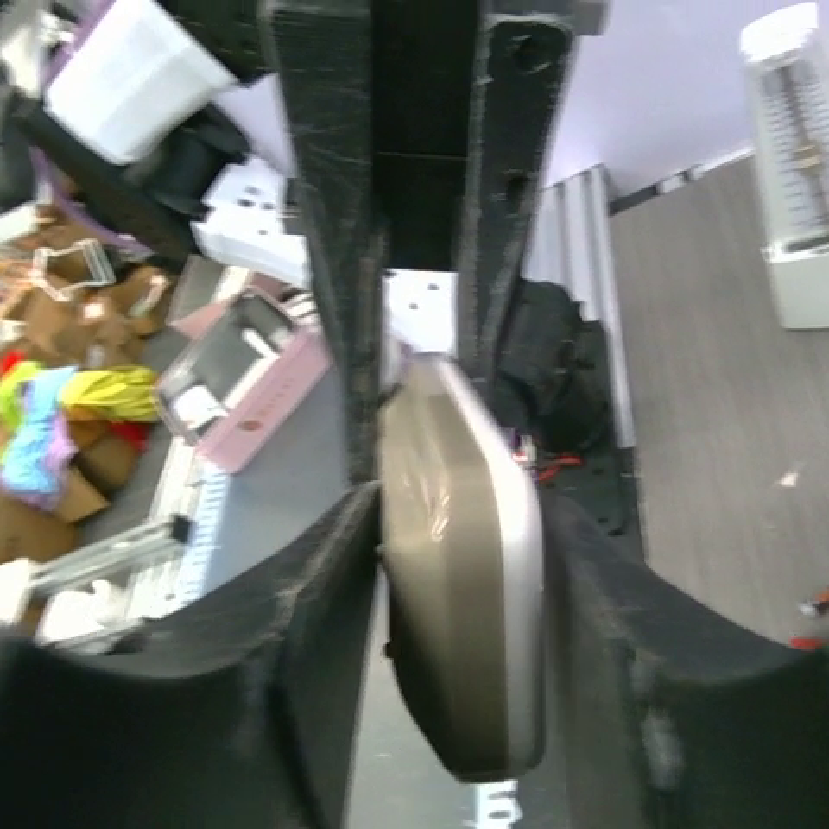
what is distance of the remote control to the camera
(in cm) 10.5
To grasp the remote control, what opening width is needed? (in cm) 2.4
